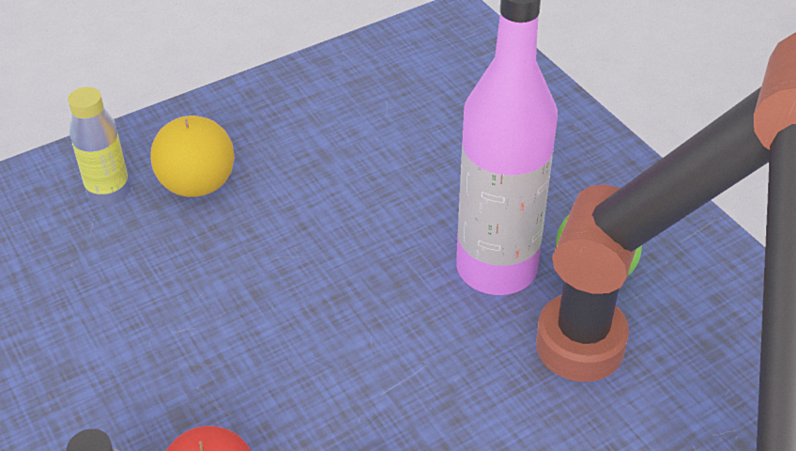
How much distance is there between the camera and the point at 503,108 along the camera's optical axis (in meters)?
0.893

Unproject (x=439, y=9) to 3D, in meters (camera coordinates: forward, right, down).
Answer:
(1.339, 0.049, -0.252)

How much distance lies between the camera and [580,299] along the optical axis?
917 mm

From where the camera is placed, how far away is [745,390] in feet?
3.161

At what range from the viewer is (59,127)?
2.314m

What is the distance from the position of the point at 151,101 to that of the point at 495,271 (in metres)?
1.508

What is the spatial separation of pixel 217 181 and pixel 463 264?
0.827 feet

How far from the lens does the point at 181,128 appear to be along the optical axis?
3.559 feet

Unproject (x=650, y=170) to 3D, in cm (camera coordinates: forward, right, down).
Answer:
(82.7, 18.2, -4.0)

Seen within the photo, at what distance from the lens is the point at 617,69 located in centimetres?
243.5

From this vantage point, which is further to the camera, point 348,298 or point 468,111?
point 348,298

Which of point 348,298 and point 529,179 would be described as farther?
point 348,298

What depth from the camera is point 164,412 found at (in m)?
0.950

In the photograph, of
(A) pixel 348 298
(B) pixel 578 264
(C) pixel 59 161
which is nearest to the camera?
(B) pixel 578 264

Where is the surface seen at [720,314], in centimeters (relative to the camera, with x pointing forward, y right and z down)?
(102.1, 28.8, 7.9)

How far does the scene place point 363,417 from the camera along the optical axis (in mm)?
946

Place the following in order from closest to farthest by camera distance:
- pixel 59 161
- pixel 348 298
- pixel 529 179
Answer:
pixel 529 179, pixel 348 298, pixel 59 161

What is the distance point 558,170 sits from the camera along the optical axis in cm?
115.0

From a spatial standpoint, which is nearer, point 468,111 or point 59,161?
point 468,111

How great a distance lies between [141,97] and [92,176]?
52.31 inches

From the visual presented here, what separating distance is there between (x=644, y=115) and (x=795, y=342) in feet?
5.512

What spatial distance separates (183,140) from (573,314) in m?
0.403

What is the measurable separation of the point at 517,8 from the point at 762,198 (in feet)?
4.793
